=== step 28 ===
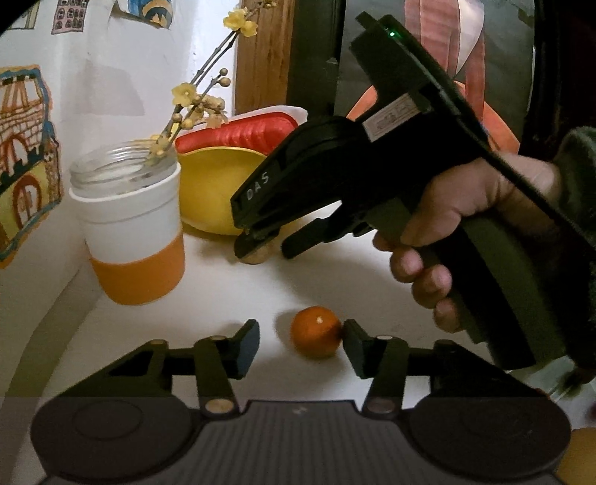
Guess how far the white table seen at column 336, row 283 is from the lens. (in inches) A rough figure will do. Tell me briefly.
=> Maybe 9 inches.
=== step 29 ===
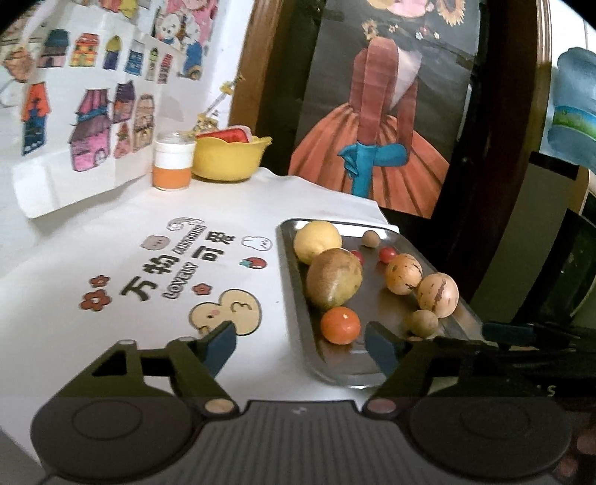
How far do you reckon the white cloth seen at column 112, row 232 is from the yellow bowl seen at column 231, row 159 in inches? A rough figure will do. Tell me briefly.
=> Around 12 inches.
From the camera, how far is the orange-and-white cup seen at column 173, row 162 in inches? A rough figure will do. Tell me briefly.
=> It's 18 inches away.
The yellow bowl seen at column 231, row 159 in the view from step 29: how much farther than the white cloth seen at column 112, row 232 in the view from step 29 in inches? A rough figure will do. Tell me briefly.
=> I'd say 9 inches.
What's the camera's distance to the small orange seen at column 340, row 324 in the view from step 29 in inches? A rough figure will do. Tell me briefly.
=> 9 inches.
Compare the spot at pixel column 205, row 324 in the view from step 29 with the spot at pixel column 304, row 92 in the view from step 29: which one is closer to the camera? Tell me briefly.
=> I'd say the spot at pixel column 205, row 324 in the view from step 29.
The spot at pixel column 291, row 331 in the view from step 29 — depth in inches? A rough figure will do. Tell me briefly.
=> About 9 inches.
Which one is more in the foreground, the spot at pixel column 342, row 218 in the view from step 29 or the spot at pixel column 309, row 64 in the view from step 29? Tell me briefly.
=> The spot at pixel column 342, row 218 in the view from step 29 is in front.
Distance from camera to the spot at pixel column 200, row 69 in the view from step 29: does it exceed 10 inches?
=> Yes.
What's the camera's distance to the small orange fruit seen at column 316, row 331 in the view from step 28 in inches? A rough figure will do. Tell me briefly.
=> Close to 6 inches.
